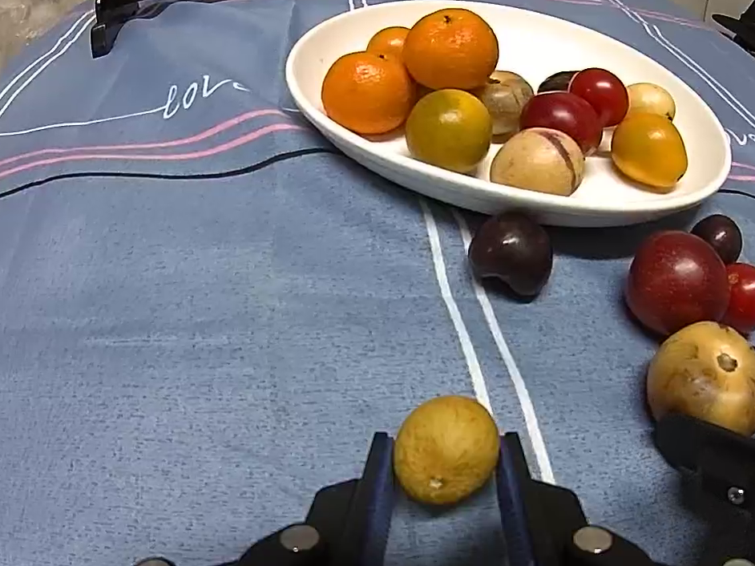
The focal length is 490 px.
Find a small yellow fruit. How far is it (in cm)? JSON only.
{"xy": [445, 446], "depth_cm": 10.8}
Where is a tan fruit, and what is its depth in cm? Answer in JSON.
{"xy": [538, 160], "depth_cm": 17.8}
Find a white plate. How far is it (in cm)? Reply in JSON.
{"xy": [538, 45], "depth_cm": 32.4}
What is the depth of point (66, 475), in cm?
11.6
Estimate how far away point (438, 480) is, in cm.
10.8
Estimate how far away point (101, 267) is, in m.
0.166
